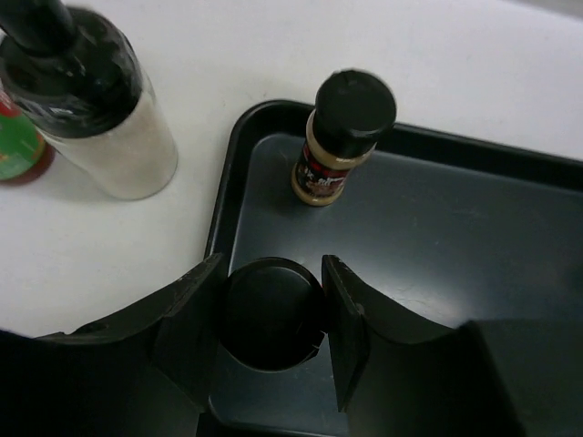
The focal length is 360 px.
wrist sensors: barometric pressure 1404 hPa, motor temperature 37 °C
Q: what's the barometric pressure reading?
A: 1404 hPa
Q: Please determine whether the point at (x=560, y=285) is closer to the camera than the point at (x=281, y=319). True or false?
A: False
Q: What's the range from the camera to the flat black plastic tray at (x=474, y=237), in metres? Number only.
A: 0.277
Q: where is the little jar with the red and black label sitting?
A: in the corner of the dark tray
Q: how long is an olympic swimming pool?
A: an olympic swimming pool is 50 metres long.
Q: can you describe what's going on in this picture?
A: a black gripper is holding something with a round black top over a dark tray on a white surface. a small jar with a black lid stands in the tray's corner. off to the left are a bottle with pale contents and part of a green and red container.
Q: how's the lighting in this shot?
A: pretty dim, with dark shadows
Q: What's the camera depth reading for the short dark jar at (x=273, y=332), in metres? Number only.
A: 0.129
